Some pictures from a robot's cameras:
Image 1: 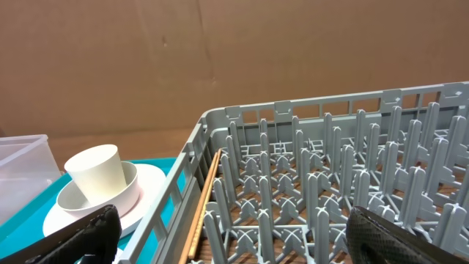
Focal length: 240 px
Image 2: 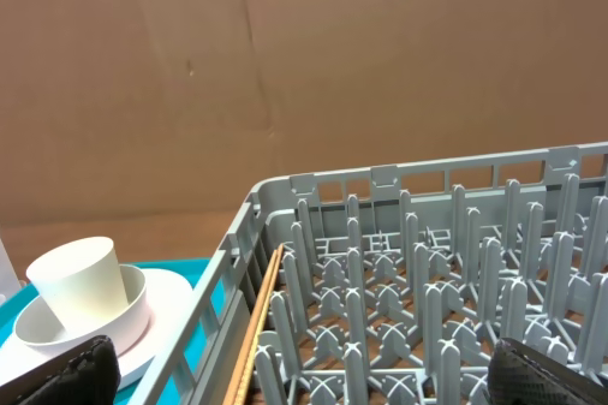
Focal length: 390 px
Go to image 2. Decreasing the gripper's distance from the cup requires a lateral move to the left.
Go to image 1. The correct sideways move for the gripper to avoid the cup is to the right.
